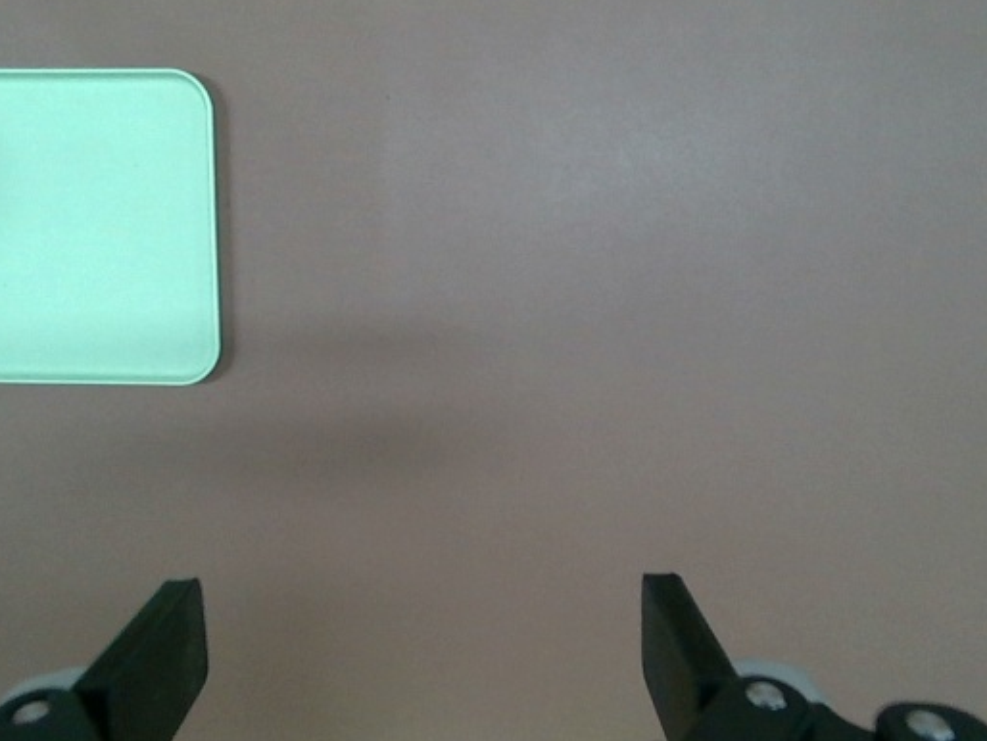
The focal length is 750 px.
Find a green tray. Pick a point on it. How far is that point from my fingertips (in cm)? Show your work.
Where the fingertips would meet: pixel (424, 586), depth ≈ 16.4 cm
Green tray: pixel (35, 206), depth ≈ 62.9 cm
Forward = object depth − fingertip depth = 62.9 − 16.4 = 46.5 cm
Right of the fingertips ≈ -36.3 cm
Down from the fingertips ≈ -15.3 cm
Distance = √(forward² + right² + down²) = √(46.5² + (-36.3)² + (-15.3)²) = 60.9 cm
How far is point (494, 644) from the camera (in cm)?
67.0
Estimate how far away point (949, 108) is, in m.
0.603
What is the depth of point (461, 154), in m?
0.619
